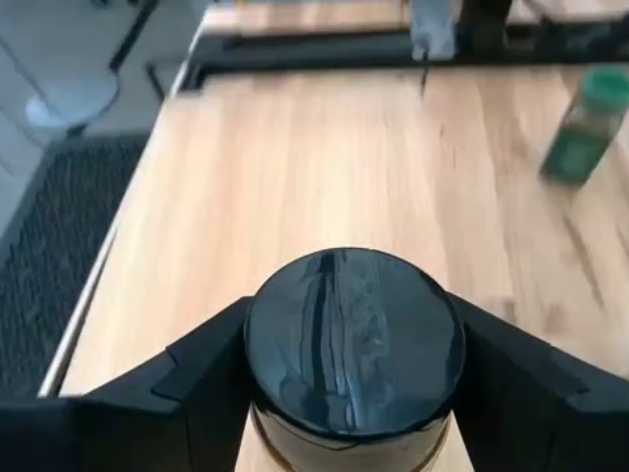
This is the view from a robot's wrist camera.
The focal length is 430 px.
A vertical partition drawn in the image halfway between the green-lidded jar near (x=609, y=89) and the black-lidded jar near (x=355, y=338) splits the picture in two. Which part holds the green-lidded jar near (x=609, y=89): left or right?
1) left
2) right
2
Using the usual image convention with the origin at the top-left corner, which has a greater row index: the green-lidded jar near (x=609, y=89) or the black-lidded jar near (x=355, y=338)?
1) the green-lidded jar
2) the black-lidded jar
2
If the black-lidded jar near (x=355, y=338) started tipping sideways toward the green-lidded jar near (x=609, y=89), which side of the black-lidded jar near (x=355, y=338), left or right as the camera sees it, would need a brace?
1) right
2) left
1
If the two objects were slid sideways until they lined up along the camera's line of sight, which would be blocked from view, the black-lidded jar near (x=355, y=338) or the green-lidded jar near (x=609, y=89)?
1) the green-lidded jar
2) the black-lidded jar
1
